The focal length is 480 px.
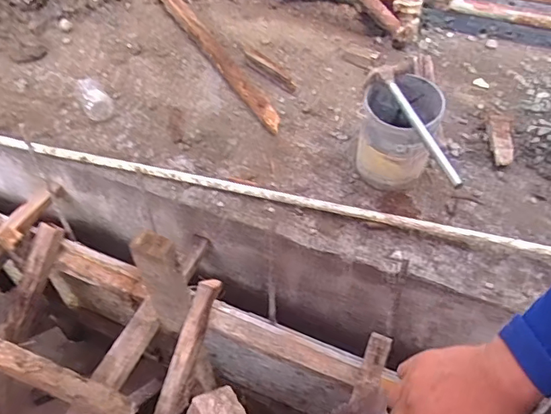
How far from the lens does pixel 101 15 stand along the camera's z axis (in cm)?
160.1

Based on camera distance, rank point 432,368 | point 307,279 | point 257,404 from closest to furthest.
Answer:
point 432,368 < point 307,279 < point 257,404

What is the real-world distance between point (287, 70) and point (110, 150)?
0.566m

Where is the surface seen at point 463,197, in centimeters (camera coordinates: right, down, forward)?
(44.3, -2.1, 113.0)

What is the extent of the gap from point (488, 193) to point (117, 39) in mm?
1187

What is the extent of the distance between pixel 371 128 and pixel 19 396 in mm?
1060

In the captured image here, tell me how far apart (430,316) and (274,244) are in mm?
375

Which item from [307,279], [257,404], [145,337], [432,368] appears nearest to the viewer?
[432,368]

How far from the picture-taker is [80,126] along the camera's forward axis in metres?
1.293

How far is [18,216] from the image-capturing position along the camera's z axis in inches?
46.29

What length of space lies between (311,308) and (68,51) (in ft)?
3.558

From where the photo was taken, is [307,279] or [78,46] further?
[78,46]

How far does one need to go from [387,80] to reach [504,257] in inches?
17.79

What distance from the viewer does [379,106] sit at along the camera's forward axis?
1142mm

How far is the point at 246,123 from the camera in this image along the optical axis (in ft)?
4.257

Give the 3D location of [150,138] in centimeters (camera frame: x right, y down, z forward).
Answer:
(-32.7, -17.9, 126.4)

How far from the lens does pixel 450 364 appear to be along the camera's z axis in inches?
18.30

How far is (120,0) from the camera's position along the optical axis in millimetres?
1646

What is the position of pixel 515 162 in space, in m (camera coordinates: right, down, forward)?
(0.590, -0.108, 1.182)

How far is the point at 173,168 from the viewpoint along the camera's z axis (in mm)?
1185

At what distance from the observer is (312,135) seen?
1.273 metres

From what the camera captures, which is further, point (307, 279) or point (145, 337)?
point (307, 279)

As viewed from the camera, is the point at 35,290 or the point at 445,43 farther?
the point at 445,43
